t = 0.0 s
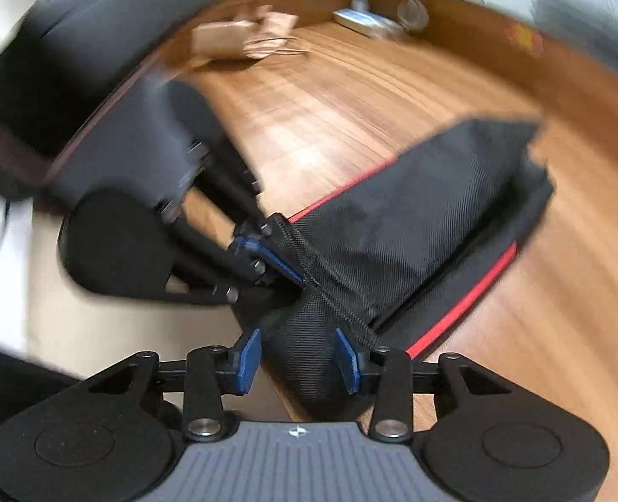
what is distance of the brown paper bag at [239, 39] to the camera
Along the camera's viewing axis, the brown paper bag at [239, 39] is 51.2 cm out.
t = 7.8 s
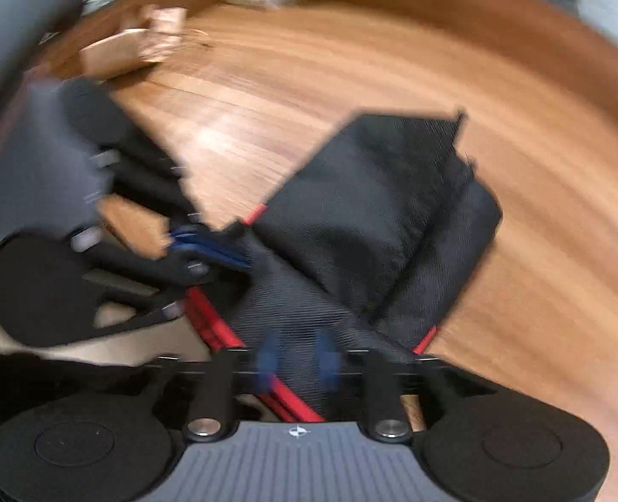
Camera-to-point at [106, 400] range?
The distance between the lens and the point at [106, 400] is 5.8 cm.
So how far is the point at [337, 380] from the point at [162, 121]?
The point at [337, 380] and the point at [162, 121] are 42.4 cm apart.
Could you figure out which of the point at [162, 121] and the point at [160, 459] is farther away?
Comparing the point at [162, 121] with the point at [160, 459], the object at greater depth is the point at [162, 121].
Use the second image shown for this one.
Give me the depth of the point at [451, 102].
Seen from the camera, the point at [451, 102] lies at a depth of 35.2 cm.
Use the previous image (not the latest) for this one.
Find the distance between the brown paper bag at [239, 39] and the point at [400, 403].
The segment joining the brown paper bag at [239, 39] and the point at [400, 403] has a length of 63.9 cm.
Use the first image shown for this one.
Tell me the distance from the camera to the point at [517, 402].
The point at [517, 402] has a depth from the camera of 5.9 cm.
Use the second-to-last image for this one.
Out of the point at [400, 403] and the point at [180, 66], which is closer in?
Looking at the point at [400, 403] and the point at [180, 66], what sits nearer the lens is the point at [400, 403].
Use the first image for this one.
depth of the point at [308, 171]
Relative to the camera, the point at [308, 171] sits at a depth of 33.5 cm.
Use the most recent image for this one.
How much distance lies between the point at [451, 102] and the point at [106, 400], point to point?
The distance of the point at [451, 102] from the point at [106, 400] is about 43.1 cm.
